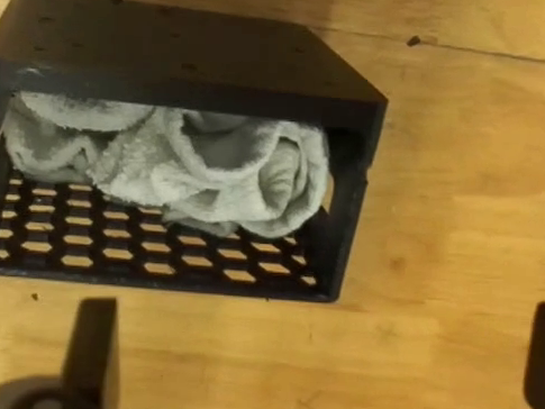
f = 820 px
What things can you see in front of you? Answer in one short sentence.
I can see a black container with a honeycomb-patterned side holding greyish-white rolled cloths, on a wooden surface, with dark gripper parts at the edges.
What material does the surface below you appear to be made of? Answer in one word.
Wood
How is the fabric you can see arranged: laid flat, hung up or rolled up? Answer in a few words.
Rolled up
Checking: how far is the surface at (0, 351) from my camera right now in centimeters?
44.3
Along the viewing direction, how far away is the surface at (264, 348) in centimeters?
47.6
